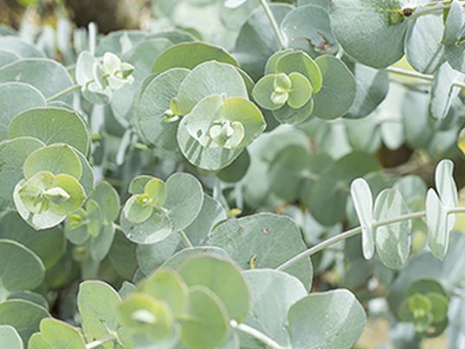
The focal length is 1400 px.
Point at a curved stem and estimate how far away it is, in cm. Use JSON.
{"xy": [346, 236], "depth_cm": 78.8}
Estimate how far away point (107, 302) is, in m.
0.790
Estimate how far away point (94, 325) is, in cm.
80.4
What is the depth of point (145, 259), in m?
0.869
